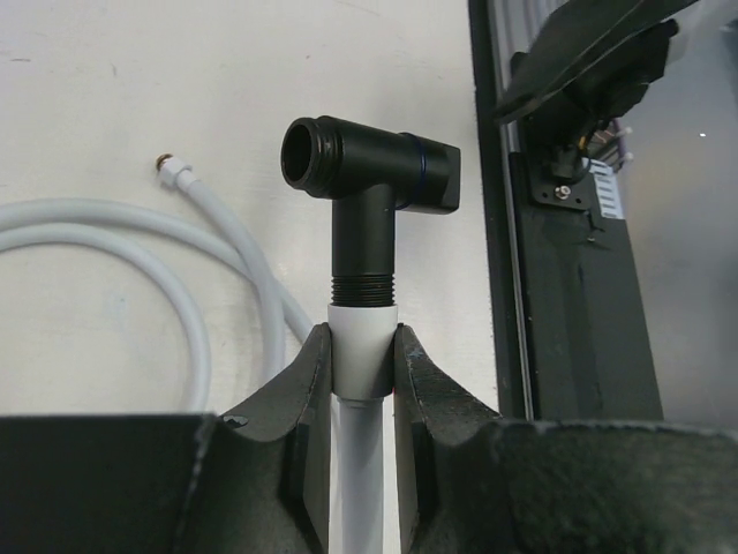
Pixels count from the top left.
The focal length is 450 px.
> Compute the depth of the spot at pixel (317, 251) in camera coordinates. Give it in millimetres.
384
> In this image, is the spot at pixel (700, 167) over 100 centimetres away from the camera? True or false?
false
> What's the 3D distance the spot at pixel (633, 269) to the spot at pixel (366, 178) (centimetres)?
42.5
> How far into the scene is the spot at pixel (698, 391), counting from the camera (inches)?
17.2
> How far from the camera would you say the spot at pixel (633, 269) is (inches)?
18.2
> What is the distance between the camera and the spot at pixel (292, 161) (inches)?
5.5
